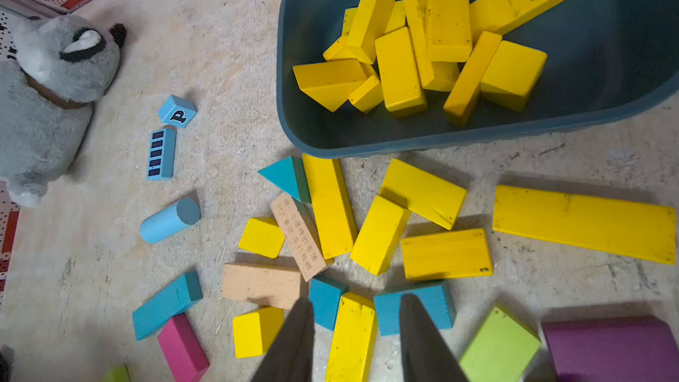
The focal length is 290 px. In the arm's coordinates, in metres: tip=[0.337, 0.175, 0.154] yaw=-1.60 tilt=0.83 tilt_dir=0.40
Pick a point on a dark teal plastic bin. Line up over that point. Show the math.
Dark teal plastic bin: at (625, 39)
Spot straight below the gripper: (429, 280)
Offset right in the image: about 0.136 m
Offset up in the image: about 0.143 m
Image right, in the arm's axes = (cos(yaw), sin(yaw)) = (cos(-1.60), sin(-1.60)) = (-0.029, -1.000)
Image up, in the arm's axes = (-sin(yaw), cos(yaw)) = (1.000, -0.029)
Move = offset right * image right + offset up * image up = 0.136 * (-0.029, -1.000) + 0.143 * (1.000, -0.029) = (0.139, -0.140) m
Goal = tip + move = (0.337, 0.175) + (0.139, -0.140) = (0.476, 0.035) m
Distance to move = sqrt(0.139^2 + (-0.140)^2) = 0.197 m
Lined up to begin with (within 0.02 m)? 0.197 >= 0.02, so no
